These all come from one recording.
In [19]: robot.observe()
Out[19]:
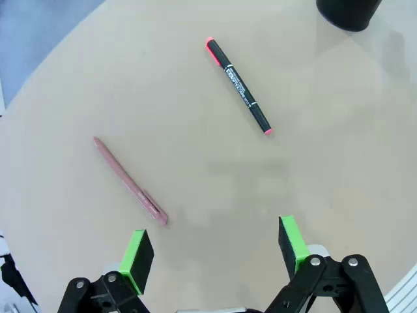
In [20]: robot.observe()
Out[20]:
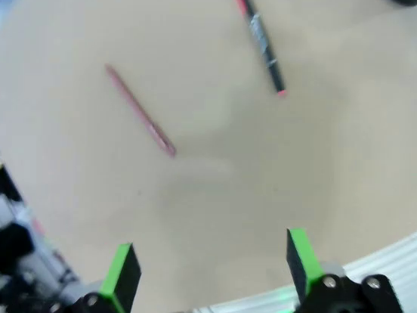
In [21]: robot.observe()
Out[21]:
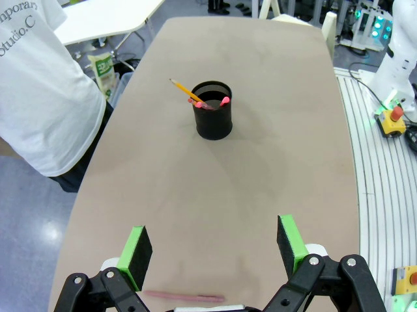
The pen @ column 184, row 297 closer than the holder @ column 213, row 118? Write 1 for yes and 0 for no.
1
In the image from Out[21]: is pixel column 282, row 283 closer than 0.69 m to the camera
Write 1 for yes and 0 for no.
1
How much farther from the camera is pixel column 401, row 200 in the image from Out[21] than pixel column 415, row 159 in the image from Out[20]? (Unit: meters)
0.256 m
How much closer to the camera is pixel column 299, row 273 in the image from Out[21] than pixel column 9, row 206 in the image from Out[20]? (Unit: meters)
1.751 m
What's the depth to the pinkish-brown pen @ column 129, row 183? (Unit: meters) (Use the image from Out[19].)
approx. 0.263 m
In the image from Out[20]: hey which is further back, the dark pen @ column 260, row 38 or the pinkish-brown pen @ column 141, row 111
the pinkish-brown pen
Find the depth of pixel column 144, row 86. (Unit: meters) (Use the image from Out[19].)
approx. 0.279 m
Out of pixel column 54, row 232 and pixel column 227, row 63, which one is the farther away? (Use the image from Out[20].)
pixel column 54, row 232
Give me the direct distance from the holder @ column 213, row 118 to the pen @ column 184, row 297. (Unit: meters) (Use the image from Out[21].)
approx. 0.337 m
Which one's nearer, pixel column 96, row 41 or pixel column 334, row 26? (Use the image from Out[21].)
pixel column 334, row 26
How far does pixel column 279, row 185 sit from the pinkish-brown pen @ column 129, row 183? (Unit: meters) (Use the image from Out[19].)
approx. 0.167 m
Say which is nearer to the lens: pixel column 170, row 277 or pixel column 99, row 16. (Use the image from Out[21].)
pixel column 170, row 277
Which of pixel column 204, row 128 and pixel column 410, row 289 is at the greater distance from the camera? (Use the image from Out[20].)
pixel column 410, row 289
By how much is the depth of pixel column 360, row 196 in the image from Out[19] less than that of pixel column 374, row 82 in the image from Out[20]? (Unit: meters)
0.039 m
